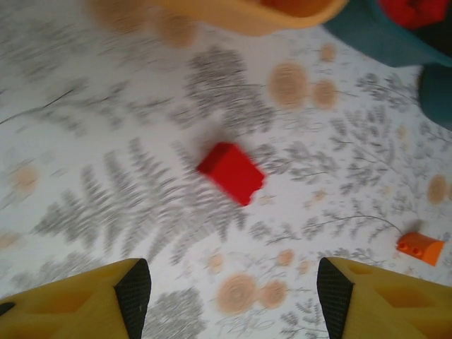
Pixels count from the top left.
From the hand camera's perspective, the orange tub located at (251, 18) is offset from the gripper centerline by 82 mm up.
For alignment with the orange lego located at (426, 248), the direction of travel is right.
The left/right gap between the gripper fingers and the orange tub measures 12 mm right.
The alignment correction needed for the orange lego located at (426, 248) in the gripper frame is 221 mm right and 143 mm down.
